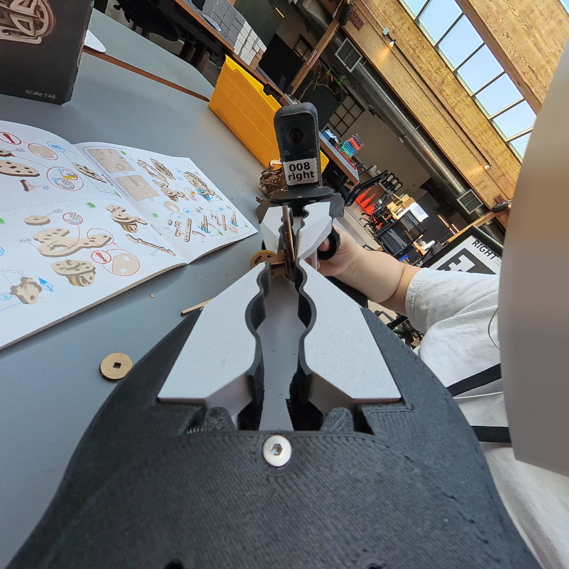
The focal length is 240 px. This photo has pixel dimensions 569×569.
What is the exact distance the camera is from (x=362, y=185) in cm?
321.2

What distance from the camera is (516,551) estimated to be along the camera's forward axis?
0.04 meters

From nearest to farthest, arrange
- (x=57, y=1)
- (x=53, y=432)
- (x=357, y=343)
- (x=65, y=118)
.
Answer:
(x=357, y=343)
(x=53, y=432)
(x=57, y=1)
(x=65, y=118)

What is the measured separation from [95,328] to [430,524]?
166 millimetres

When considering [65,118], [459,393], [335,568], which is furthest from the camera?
[459,393]

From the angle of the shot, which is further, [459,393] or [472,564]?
[459,393]

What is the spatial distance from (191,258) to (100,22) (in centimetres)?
53.6

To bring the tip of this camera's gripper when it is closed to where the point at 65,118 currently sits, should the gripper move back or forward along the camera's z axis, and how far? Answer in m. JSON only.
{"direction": "forward", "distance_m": 0.069}

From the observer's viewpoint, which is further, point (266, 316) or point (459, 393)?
point (459, 393)

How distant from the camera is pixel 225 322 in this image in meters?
0.09

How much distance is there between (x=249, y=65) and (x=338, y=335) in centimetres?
386.1

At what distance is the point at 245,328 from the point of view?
86 millimetres

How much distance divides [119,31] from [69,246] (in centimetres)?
58.1

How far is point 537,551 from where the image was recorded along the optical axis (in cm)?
17.6

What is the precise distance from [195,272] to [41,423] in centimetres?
13.7

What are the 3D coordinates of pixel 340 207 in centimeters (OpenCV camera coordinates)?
(5.3, -7.3, 22.6)

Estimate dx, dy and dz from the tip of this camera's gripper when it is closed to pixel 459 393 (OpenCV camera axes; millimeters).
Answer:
(206, 142, 127)

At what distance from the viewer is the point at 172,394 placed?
0.07 m

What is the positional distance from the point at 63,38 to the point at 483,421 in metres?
0.52

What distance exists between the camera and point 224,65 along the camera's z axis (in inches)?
19.82

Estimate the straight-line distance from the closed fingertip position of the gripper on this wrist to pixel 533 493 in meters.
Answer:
0.28

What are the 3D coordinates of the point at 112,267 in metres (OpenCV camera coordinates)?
(-0.113, -0.011, 0.156)

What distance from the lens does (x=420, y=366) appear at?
72 mm

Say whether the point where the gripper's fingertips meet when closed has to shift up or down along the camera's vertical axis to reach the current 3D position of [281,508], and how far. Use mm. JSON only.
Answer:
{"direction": "down", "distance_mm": 54}

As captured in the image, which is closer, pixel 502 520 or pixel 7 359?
pixel 502 520

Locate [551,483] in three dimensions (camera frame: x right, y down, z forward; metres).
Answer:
(0.216, 0.161, 0.193)

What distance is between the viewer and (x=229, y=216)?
1.047 ft
